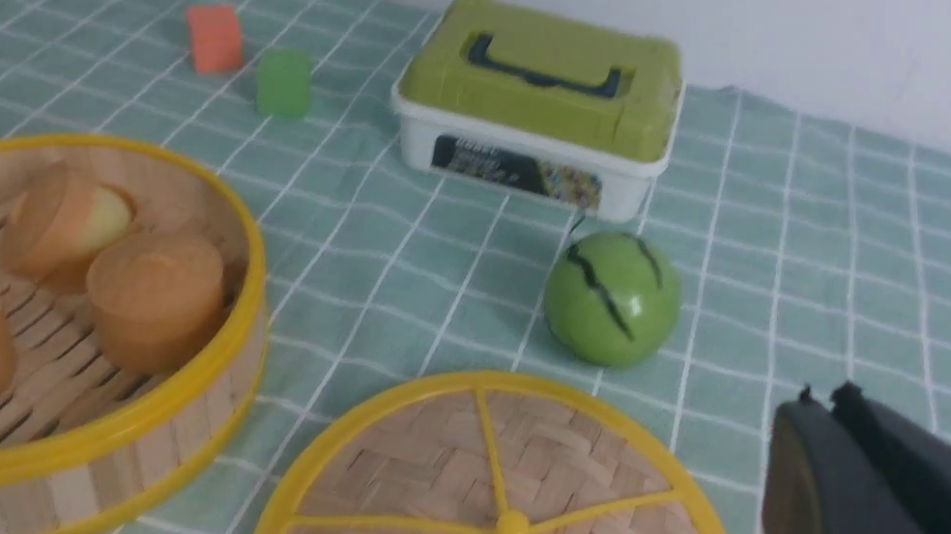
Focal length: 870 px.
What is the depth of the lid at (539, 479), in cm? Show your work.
Physical size ≈ 20.7 cm
Opposite edges: (281, 479), (693, 479)
Size in pixels = 693 - 281 = 412 px
Depth = focal length × physical size / size in pixels = 870 × 20.7 / 412 = 43.7 cm
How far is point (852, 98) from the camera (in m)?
0.754
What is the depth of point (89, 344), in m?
0.463
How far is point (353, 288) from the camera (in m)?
0.553
